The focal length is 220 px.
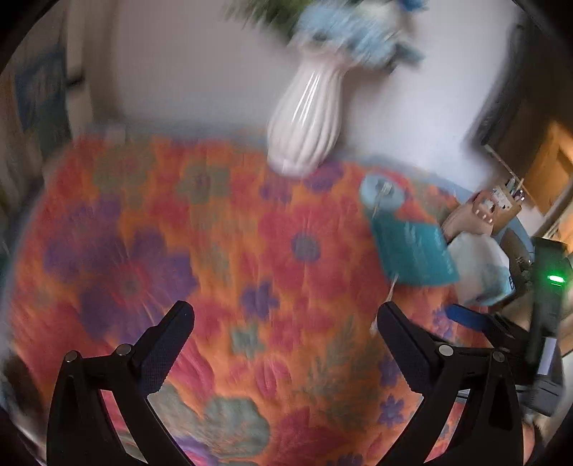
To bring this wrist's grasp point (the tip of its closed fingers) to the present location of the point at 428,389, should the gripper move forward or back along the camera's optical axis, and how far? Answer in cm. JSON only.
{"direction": "back", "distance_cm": 8.0}

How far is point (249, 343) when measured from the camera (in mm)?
141

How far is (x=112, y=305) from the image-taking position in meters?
0.125

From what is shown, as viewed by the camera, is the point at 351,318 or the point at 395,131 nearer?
the point at 351,318

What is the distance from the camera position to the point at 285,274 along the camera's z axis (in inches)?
7.11

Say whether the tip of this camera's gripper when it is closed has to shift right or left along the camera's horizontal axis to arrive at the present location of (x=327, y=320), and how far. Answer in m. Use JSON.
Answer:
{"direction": "right", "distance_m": 0.035}

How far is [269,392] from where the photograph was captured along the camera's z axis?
122 mm

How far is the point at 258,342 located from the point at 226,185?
162 mm

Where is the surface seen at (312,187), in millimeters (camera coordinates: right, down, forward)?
(34, -63, 259)

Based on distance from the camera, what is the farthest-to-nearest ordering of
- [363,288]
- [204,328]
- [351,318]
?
[363,288]
[351,318]
[204,328]

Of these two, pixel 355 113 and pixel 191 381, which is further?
pixel 355 113

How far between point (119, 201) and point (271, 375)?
8.44 inches

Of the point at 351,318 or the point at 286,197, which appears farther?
the point at 286,197

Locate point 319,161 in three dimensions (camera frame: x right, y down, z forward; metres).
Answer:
(0.046, -0.100, 0.266)

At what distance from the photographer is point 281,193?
0.785ft

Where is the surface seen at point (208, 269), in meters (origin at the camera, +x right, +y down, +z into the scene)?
(-0.059, 0.024, 0.167)

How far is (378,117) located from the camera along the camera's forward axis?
335 mm

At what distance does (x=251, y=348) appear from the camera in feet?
0.455

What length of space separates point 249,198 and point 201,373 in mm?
169

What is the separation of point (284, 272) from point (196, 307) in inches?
3.03

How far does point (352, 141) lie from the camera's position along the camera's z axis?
377mm

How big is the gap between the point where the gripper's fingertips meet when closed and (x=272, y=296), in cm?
3.8

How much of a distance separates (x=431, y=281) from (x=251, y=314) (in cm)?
20.7

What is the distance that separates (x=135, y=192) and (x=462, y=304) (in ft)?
1.340

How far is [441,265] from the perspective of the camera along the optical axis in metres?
0.226

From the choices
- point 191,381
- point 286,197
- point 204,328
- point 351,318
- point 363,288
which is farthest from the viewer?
point 286,197

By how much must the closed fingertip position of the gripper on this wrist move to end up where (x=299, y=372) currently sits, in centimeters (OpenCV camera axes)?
(1.1, 5.9, 0.4)
